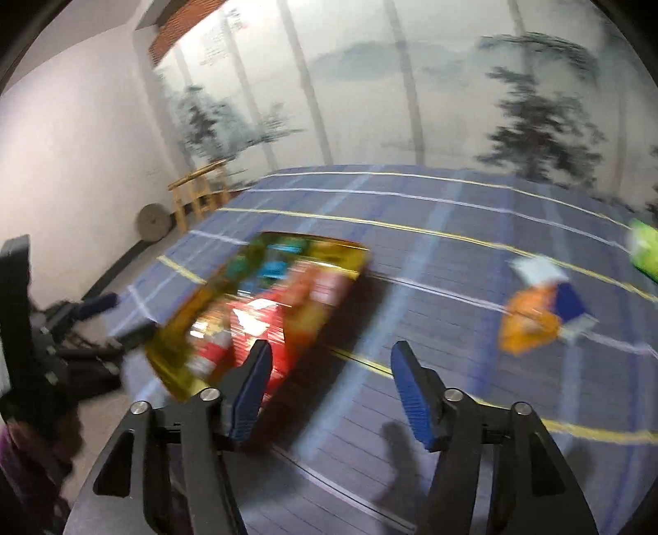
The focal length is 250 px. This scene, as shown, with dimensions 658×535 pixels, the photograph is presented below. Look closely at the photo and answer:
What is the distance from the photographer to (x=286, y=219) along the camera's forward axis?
47.7 cm

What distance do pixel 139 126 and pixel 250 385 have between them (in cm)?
336.5

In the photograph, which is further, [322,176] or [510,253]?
[322,176]

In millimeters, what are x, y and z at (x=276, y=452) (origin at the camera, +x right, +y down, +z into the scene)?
(-44, 144, 172)

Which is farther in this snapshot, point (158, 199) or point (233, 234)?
point (158, 199)

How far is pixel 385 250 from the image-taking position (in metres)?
0.334

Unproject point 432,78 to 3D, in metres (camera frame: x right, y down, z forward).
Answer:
(0.401, -0.783, 0.698)

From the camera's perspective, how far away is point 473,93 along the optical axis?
2.131 ft

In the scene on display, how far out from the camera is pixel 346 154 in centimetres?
117.9

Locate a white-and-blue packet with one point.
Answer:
(571,305)

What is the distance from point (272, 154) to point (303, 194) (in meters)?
1.123

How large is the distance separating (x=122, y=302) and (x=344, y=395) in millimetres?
522

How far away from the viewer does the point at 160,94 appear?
1899 mm

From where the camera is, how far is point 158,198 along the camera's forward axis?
2.480 meters

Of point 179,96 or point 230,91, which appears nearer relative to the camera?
point 230,91

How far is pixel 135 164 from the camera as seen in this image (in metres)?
2.061

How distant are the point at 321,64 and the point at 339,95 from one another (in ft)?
0.614

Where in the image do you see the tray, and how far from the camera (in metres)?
[177, 354], 0.264 metres

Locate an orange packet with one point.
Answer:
(530, 321)

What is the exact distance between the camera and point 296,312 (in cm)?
28.0
